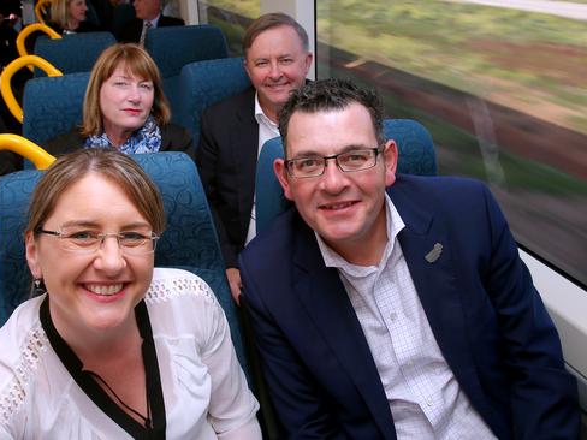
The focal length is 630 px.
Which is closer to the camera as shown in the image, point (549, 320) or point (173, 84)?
point (549, 320)

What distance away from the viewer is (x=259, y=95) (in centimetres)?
223

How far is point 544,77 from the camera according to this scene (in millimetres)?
1664

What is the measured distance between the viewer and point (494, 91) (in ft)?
6.15

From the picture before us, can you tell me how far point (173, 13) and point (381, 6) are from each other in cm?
372

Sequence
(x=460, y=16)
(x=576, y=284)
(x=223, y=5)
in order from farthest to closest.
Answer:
1. (x=223, y=5)
2. (x=460, y=16)
3. (x=576, y=284)

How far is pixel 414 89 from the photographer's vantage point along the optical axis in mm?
2397

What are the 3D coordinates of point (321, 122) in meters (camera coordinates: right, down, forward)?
(0.06, -0.20, 1.26)

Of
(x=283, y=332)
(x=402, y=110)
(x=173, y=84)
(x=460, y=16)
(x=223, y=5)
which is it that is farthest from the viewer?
(x=223, y=5)

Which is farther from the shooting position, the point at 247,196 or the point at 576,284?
the point at 247,196

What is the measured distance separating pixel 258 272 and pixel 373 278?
0.24m

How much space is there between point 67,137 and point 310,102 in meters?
1.17

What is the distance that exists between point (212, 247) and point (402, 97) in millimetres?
1337

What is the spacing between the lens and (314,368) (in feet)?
4.30

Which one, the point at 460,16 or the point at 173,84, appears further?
the point at 173,84

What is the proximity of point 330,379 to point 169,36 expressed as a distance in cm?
258

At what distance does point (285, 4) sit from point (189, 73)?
83 centimetres

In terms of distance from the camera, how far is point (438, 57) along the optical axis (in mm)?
2182

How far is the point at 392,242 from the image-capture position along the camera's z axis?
133 centimetres

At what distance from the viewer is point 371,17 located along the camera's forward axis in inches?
105

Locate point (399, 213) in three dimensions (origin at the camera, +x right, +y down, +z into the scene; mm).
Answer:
(227, -14, 1360)

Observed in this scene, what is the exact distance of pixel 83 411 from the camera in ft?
3.35

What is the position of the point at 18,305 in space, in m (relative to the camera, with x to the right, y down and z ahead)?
(-0.52, 0.16, 1.18)
